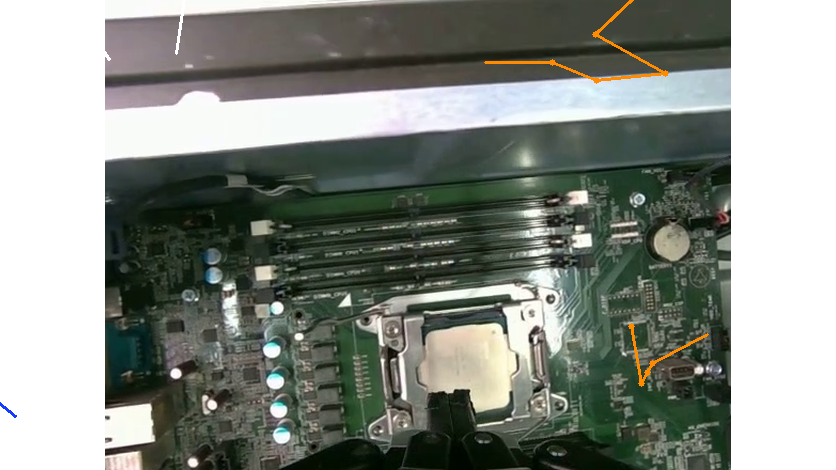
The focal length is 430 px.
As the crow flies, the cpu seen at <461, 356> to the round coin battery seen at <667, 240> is 4.8 in.
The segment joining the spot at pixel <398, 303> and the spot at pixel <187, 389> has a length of 4.4 in.
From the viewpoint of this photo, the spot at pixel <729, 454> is 8.7 in away.
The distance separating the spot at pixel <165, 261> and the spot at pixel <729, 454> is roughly 12.2 in.
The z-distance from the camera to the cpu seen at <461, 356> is 8.1 in.
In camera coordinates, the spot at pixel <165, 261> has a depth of 8.0 in.
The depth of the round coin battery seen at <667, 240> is 8.6 in.
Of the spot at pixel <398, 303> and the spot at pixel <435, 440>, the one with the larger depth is the spot at pixel <398, 303>.
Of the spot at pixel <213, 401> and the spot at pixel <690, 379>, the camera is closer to the spot at pixel <213, 401>.
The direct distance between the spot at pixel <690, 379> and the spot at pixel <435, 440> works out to 7.3 in.
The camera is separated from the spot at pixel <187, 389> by 8.0 in.
